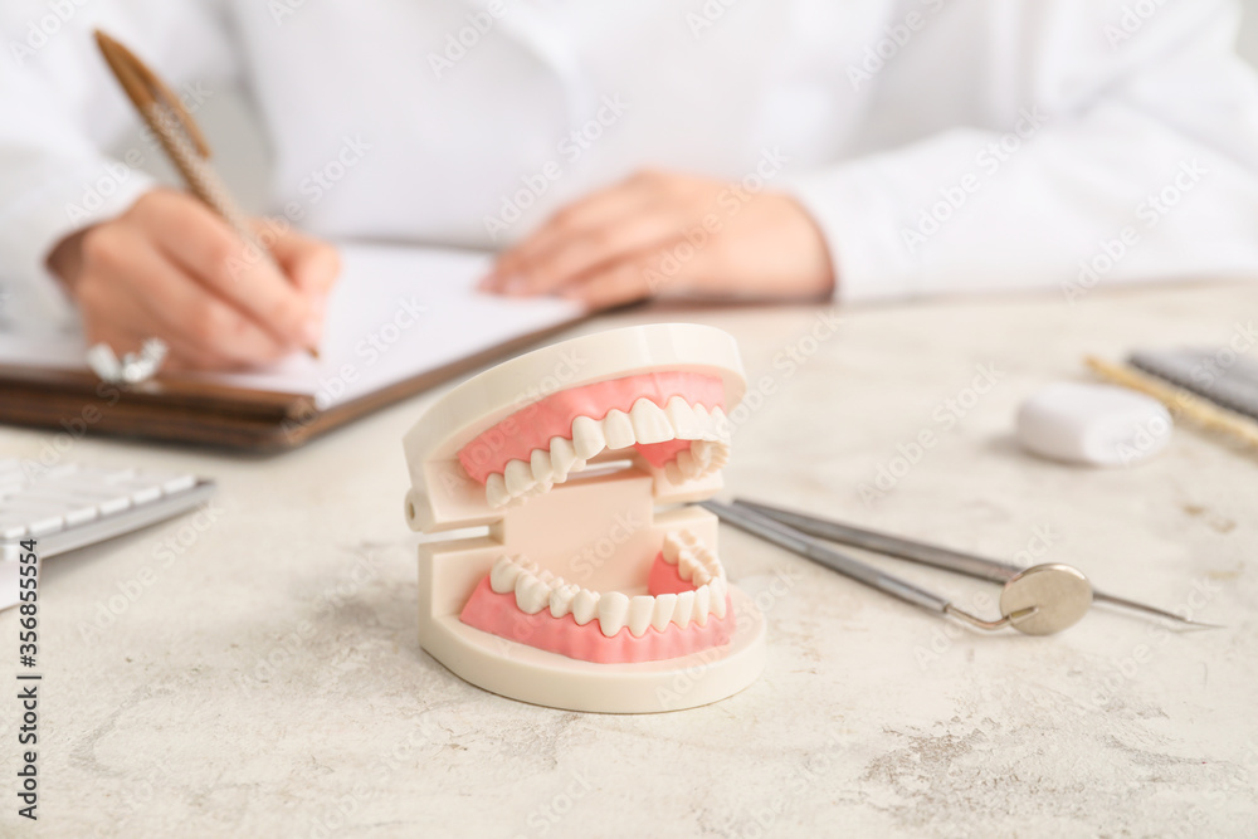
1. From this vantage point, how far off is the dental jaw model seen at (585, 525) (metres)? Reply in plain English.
The distance from the camera to the dental jaw model seen at (585, 525) is 0.374 m.
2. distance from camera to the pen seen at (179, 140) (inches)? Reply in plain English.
Seen from the camera, the pen seen at (179, 140) lies at a depth of 20.3 in.
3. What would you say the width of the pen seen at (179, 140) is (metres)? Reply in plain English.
Width-wise, the pen seen at (179, 140) comes in at 0.012 m.
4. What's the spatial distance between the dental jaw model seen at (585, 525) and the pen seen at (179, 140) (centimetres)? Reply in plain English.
The vector from the dental jaw model seen at (585, 525) to the pen seen at (179, 140) has a length of 22.8 cm.
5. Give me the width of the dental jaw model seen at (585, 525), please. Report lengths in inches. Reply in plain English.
In reality, the dental jaw model seen at (585, 525) is 2.7 in wide.
